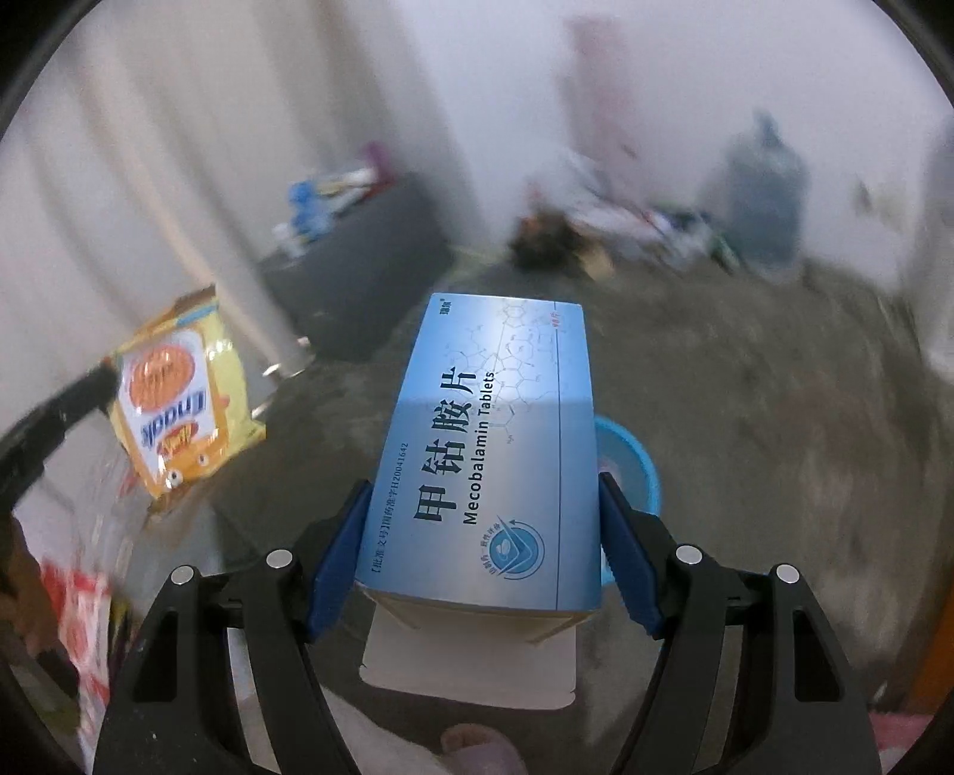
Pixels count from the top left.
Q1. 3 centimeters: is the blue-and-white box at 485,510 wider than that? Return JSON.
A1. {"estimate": true}

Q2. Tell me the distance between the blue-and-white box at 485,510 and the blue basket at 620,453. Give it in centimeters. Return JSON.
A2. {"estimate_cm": 38.2}

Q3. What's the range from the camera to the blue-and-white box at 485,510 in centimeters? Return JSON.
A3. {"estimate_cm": 9.3}

